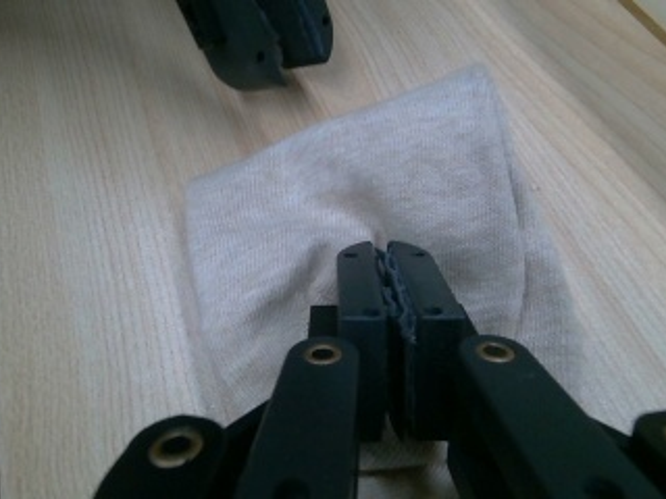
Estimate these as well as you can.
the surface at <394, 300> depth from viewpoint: 0.083 m.
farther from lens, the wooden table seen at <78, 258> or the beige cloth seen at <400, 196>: The wooden table.
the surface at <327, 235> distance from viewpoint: 0.102 m.
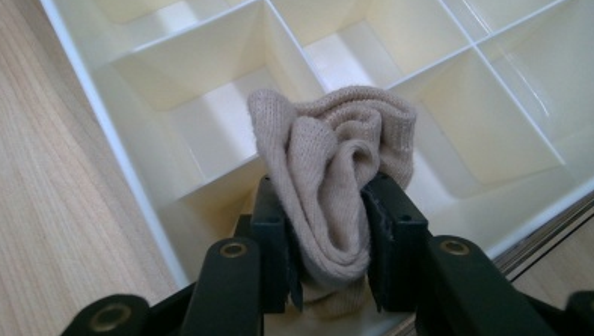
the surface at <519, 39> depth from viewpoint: 0.165 m.
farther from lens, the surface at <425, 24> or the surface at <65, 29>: The surface at <425, 24>.
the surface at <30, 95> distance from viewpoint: 0.165 m.
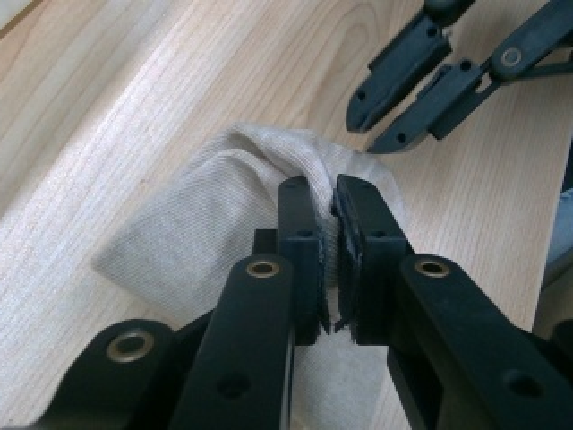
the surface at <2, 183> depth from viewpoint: 0.130 m.
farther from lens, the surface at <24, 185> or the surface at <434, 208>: The surface at <434, 208>.
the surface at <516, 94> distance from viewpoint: 0.185 m.
